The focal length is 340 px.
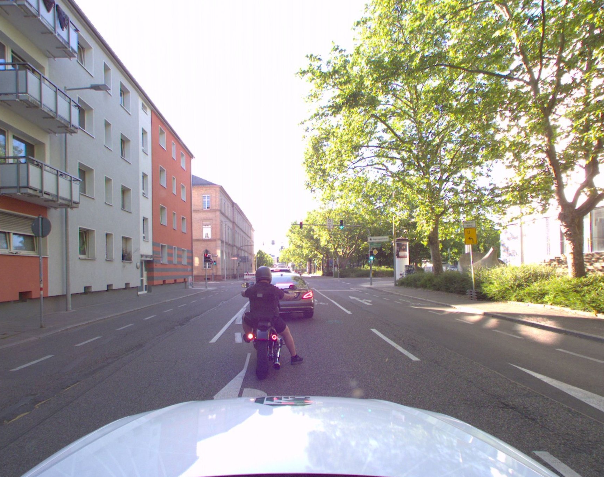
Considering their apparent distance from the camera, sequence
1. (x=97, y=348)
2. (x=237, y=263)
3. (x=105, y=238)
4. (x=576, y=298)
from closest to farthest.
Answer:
(x=97, y=348) → (x=576, y=298) → (x=105, y=238) → (x=237, y=263)

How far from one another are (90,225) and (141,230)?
559cm

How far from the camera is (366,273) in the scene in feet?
172

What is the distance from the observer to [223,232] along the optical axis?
168 ft

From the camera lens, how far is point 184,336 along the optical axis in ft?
25.7

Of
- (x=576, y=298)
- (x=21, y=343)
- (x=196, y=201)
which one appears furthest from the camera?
(x=196, y=201)

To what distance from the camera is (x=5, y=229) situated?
1015 centimetres

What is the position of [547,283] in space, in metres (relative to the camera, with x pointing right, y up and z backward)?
(8.26, -1.57, -12.05)

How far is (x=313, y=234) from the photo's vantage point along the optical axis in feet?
230

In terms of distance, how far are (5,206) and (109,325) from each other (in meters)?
4.90

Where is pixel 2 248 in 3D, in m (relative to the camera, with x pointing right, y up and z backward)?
(-9.55, -0.32, -10.10)

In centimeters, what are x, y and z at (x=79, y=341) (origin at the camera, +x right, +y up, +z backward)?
(-529, -239, -748)

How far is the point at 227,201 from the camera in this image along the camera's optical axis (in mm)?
55272

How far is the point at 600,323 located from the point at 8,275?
16548 millimetres

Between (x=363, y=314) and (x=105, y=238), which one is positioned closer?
(x=363, y=314)

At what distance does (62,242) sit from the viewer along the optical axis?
40.9 feet

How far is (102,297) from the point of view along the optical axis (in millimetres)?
15371

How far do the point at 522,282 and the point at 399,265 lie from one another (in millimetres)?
19219

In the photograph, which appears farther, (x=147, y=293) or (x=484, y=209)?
(x=484, y=209)

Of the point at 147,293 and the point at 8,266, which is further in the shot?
the point at 147,293

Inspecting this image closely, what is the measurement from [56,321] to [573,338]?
1384 centimetres

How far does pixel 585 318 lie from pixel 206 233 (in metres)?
44.7

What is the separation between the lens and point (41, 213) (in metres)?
11.5
